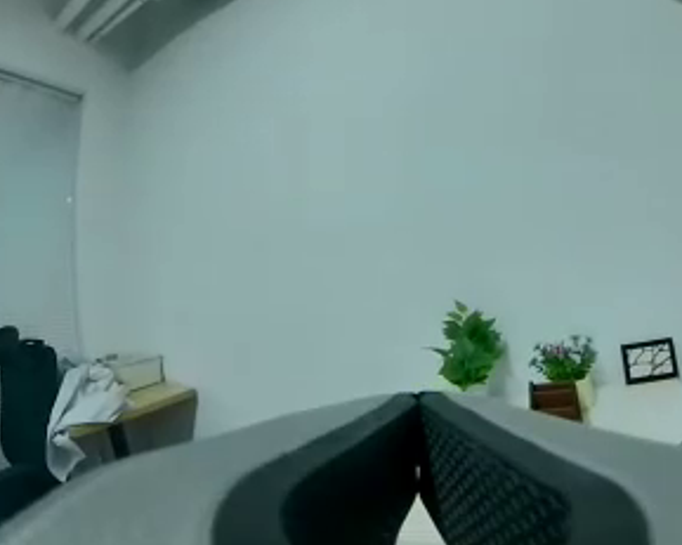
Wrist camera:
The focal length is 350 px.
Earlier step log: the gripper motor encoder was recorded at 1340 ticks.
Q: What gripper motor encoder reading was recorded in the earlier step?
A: 1340 ticks
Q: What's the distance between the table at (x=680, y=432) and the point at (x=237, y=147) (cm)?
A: Approximately 174.3 cm.
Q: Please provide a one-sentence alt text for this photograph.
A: A gripper is seen from its own camera in a pale-walled room with potted plants, a small black frame and a wooden surface draped with cloth.
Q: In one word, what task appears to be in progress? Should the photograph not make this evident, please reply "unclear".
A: Unclear
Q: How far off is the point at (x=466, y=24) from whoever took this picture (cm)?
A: Approximately 96.5 cm.
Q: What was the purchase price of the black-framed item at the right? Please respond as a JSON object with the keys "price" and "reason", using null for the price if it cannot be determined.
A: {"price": null, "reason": "The price cannot be determined from the photograph."}
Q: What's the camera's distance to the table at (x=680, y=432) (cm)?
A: Approximately 49.2 cm.
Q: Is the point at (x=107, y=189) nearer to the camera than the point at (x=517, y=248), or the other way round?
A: The point at (x=517, y=248).
